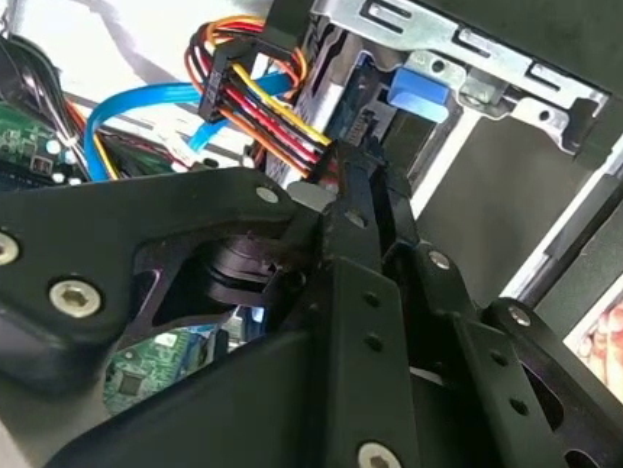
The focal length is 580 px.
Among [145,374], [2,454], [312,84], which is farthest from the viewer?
[145,374]

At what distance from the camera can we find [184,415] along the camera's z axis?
68 mm

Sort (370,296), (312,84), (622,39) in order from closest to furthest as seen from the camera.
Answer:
(370,296)
(622,39)
(312,84)

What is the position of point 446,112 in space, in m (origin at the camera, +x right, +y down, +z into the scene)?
(0.037, -0.034, 0.157)

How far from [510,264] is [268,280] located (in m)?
0.12

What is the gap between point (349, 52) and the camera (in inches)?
6.75

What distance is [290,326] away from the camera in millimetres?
96

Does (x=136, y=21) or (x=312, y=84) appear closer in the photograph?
(x=312, y=84)

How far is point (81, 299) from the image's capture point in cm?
7.1

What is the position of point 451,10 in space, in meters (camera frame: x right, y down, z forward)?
(0.033, -0.052, 0.132)

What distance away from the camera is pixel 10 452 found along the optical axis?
0.209ft

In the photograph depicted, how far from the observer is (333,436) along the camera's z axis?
6.5cm

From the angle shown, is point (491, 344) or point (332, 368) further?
point (491, 344)

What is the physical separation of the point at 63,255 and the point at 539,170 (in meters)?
0.19

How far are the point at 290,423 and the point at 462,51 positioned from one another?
0.11 m

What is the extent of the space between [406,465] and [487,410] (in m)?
0.02

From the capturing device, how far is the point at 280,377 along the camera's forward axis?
7.9 centimetres

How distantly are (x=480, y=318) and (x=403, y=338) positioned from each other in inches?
1.66

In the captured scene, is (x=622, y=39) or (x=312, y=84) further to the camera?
(x=312, y=84)

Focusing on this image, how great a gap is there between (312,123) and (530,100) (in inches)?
2.53

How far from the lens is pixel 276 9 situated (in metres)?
0.13

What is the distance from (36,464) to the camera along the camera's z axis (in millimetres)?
62

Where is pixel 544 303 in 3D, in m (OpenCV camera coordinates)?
(0.075, 0.022, 0.183)
